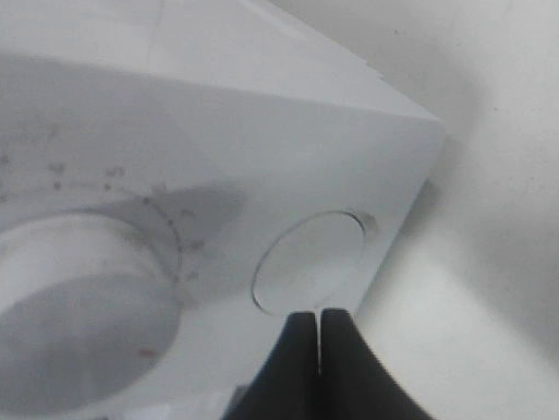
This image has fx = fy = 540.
Does the large dial at x=67, y=306 appear deeper in the image than the round button at x=308, y=262? Format: JSON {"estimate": false}
Work out how far point x=24, y=52 is from the camera's viewpoint. [centimeters] Format: JSON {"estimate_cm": 8.2}
How far does point x=222, y=218 lie from the point of view of this shot? [centimeters] Format: JSON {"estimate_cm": 11.8}
whether point x=186, y=183 is farther from the viewer than point x=161, y=388
Format: JSON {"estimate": false}
Point x=437, y=20 vs point x=89, y=259: is the first one nearer the camera? Format: JSON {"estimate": false}
